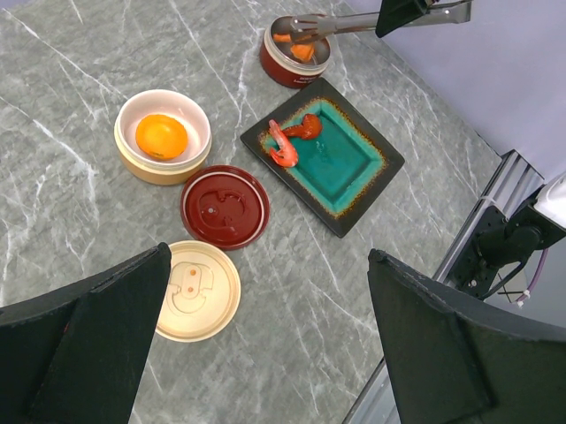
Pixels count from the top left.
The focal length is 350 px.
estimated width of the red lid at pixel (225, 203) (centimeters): 11.8
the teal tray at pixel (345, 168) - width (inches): 8.1
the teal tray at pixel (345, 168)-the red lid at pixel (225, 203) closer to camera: red lid
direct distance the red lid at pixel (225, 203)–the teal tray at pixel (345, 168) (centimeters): 20.7
